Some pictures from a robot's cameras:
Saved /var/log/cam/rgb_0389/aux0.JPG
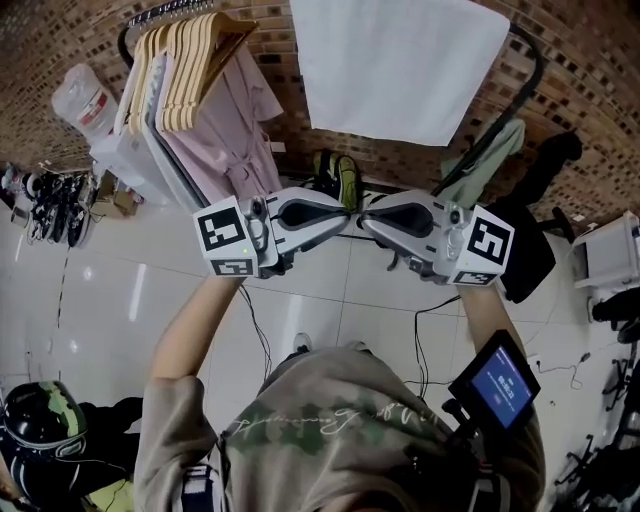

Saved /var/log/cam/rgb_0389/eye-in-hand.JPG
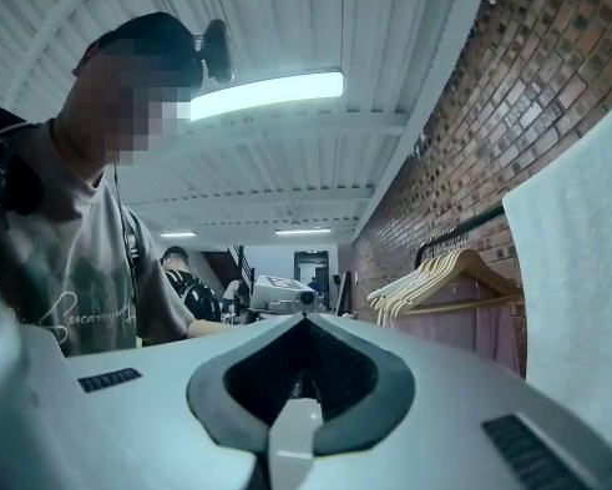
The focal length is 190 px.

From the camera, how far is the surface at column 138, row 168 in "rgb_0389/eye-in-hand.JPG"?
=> Roughly 213 cm.
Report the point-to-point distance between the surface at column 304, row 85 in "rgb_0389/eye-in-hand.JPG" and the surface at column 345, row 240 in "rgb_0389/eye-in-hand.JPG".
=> Roughly 379 cm.
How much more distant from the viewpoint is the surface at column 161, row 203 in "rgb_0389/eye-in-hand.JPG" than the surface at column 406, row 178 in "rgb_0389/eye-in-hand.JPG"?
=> Roughly 175 cm.
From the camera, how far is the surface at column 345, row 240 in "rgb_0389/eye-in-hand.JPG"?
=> Roughly 444 cm.
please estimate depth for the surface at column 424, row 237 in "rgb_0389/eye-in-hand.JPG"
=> Roughly 132 cm.
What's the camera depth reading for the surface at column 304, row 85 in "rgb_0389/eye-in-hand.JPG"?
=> Roughly 86 cm.
